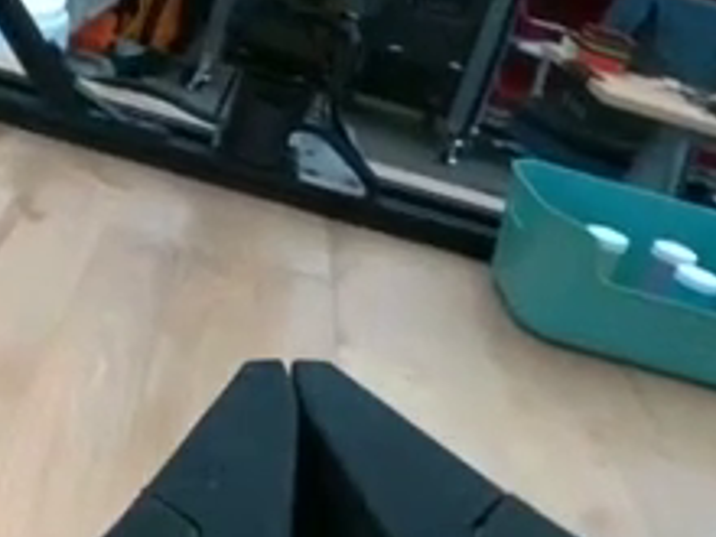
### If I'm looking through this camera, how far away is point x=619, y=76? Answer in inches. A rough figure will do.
114 inches.

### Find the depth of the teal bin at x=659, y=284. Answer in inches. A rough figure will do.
27 inches.

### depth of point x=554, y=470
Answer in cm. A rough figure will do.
52 centimetres.

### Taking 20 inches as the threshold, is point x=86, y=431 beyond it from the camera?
No.

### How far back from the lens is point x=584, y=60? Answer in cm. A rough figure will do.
288 centimetres.

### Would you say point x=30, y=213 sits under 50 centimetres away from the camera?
No.

